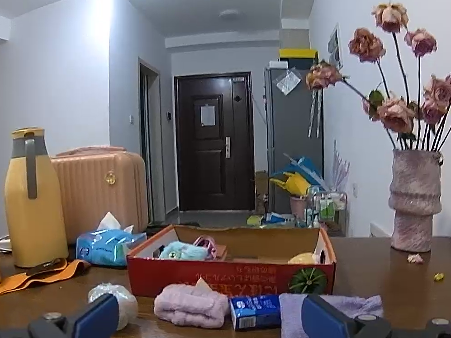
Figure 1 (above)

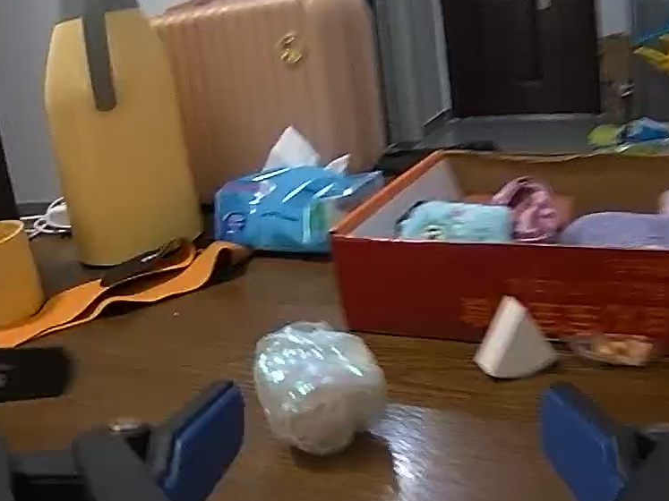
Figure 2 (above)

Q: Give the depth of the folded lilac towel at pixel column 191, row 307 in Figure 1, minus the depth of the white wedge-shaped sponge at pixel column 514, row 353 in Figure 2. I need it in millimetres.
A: 72 mm
